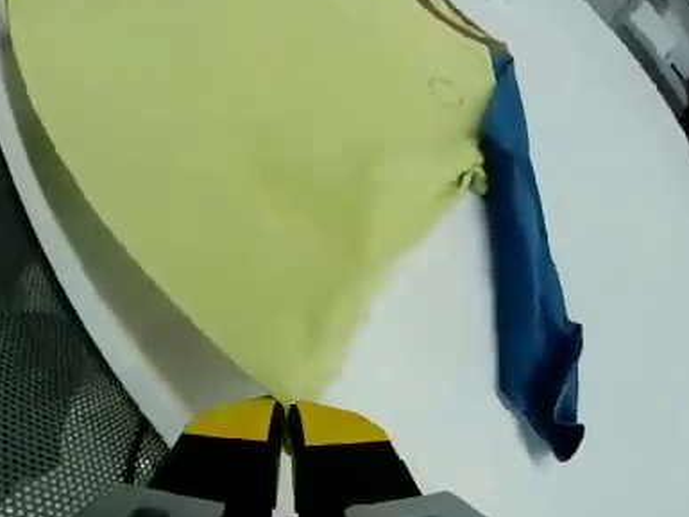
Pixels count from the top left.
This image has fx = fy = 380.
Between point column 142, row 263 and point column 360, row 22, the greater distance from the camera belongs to point column 360, row 22.
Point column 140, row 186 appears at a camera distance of 17.3 centimeters.
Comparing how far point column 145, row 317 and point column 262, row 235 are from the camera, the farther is point column 262, row 235.
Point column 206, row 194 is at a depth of 18.5 centimeters.
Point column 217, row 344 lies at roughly 17.6 centimeters from the camera.
